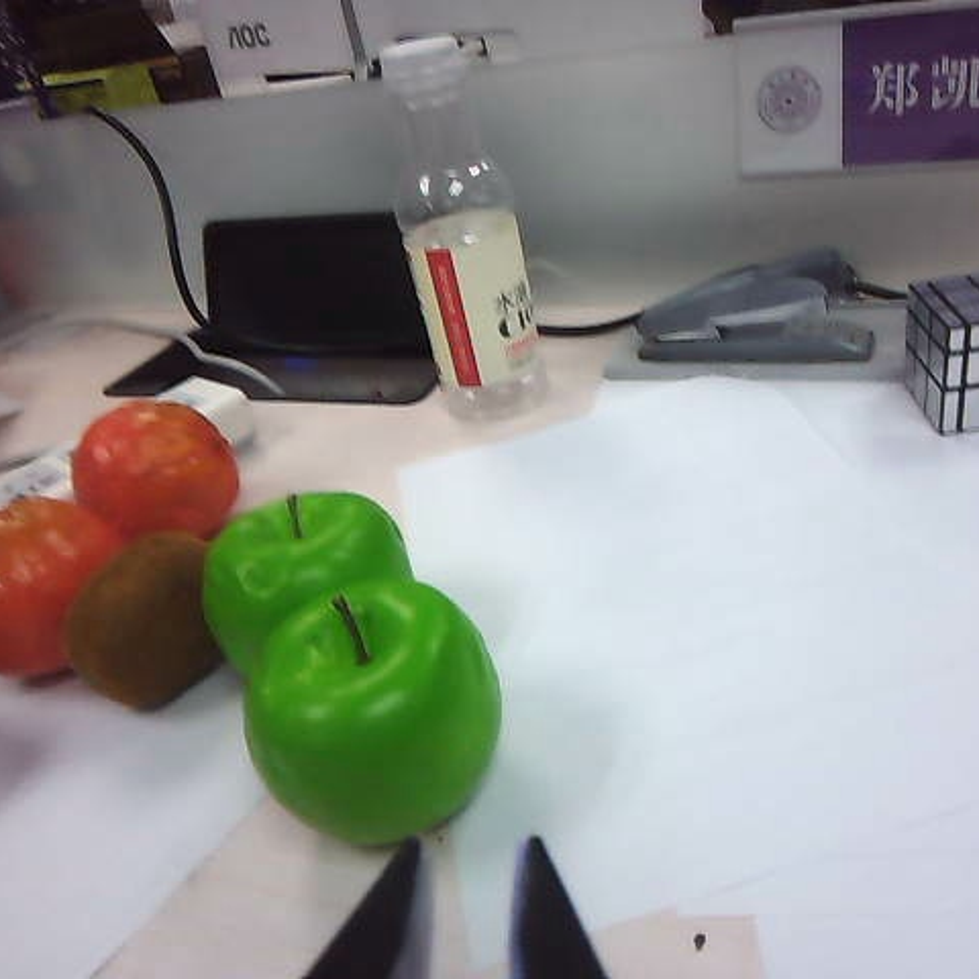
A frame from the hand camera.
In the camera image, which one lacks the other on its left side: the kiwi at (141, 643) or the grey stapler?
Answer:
The kiwi
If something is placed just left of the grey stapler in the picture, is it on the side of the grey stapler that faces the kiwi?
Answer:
Yes
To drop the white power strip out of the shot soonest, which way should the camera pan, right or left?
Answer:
Right
